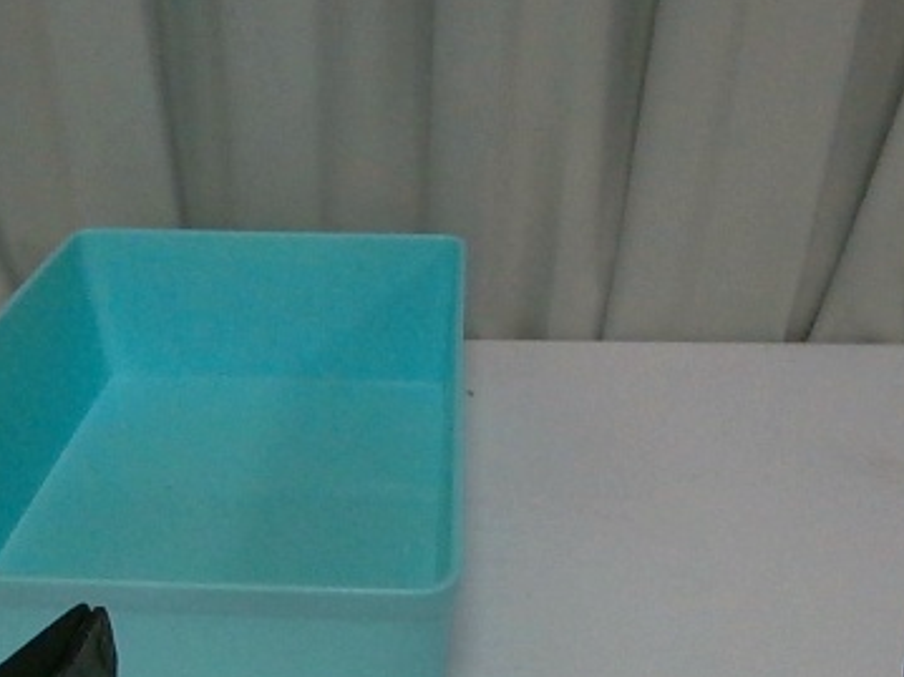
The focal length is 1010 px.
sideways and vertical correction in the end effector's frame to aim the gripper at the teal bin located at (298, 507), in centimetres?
Shift 6.9 cm left and 24.6 cm down.
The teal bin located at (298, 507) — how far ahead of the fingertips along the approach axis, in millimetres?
Around 357 mm forward.
